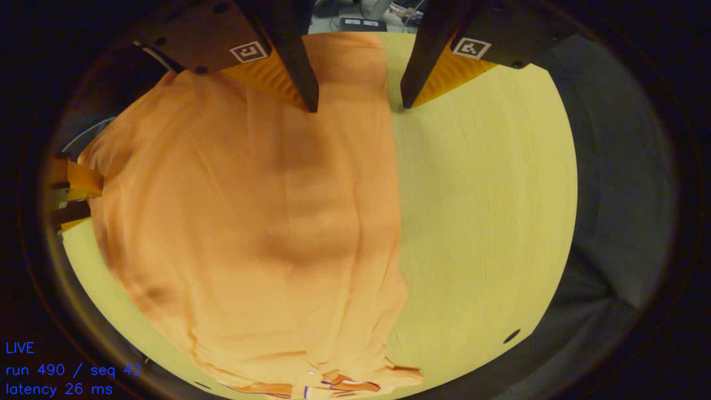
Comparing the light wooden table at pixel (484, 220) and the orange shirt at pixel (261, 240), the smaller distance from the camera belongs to the orange shirt.
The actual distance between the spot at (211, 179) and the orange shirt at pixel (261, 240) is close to 72 millimeters.
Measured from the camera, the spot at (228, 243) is 155 millimeters away.
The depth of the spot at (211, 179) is 144 millimeters.
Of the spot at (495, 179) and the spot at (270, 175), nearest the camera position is the spot at (270, 175).
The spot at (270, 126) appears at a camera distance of 148 millimeters.
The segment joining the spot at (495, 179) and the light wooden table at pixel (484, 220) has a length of 51 millimeters.
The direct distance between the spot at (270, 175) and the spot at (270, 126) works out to 45 millimeters.
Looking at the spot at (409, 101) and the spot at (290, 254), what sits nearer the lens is the spot at (409, 101).
